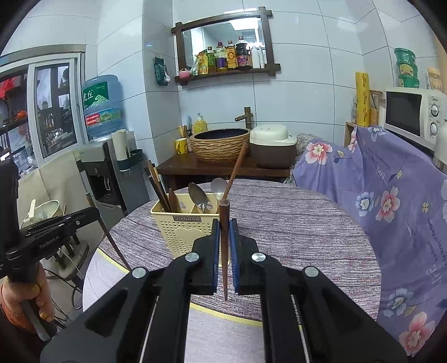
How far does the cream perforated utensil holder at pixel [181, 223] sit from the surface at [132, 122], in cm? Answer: I get 96.8 centimetres.
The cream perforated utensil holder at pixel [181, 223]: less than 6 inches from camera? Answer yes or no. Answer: no
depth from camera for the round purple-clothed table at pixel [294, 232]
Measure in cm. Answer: Its depth is about 41.5 centimetres.
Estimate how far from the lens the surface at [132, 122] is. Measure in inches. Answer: 38.2 inches or so.
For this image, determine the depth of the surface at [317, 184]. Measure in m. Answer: The depth is 0.713 metres.
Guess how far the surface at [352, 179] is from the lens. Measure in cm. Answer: 69.5 centimetres.
